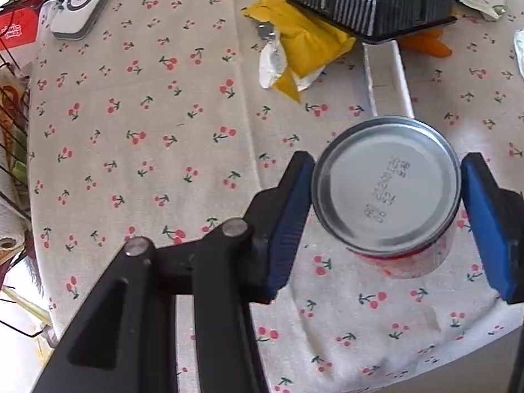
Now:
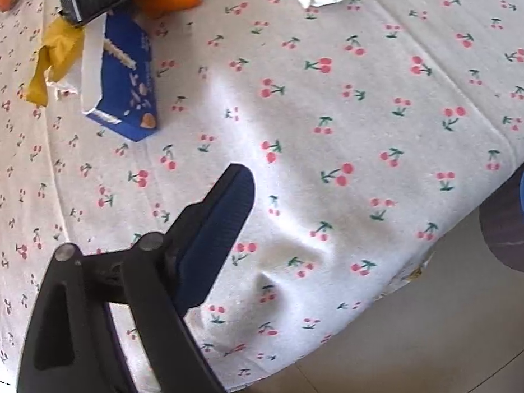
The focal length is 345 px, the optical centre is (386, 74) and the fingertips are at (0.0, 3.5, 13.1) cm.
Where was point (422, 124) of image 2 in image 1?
out of view
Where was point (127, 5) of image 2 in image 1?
[402, 38]
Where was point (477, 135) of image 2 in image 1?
out of view
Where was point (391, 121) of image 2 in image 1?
out of view
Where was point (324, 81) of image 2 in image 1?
out of view
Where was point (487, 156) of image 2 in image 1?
out of view
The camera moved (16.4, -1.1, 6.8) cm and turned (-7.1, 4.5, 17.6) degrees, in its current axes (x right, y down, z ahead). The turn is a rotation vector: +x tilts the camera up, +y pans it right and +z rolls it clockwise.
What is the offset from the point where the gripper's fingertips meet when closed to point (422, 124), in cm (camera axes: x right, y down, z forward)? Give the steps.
In image 1: out of view, so can't triangulate
Depth: about 20.3 cm
Right of the camera = (x - centre x) * depth / focal length = (422 - 386) * 20.3 / 345 = 2.1 cm
Down from the camera = (y - centre y) * depth / focal length = (124 - 74) * 20.3 / 345 = 2.9 cm
From the fingertips = (right, down, depth) - fingertips = (2.1, 2.9, 20.3) - (0.0, 3.5, 13.1) = (2.1, -0.6, 7.2) cm
Would closing now pinch that exact spot? no
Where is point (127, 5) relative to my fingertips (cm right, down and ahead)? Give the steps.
In image 1: (402, 38)
Lens distortion: too large to triangulate
Depth: about 20.5 cm
Right of the camera: about -19.8 cm
Down from the camera: about -5.3 cm
From the fingertips = (right, down, depth) - fingertips = (-19.8, -5.3, 20.5) - (0.0, 3.5, 13.1) = (-19.8, -8.8, 7.4) cm
Would closing now pinch that exact spot? no
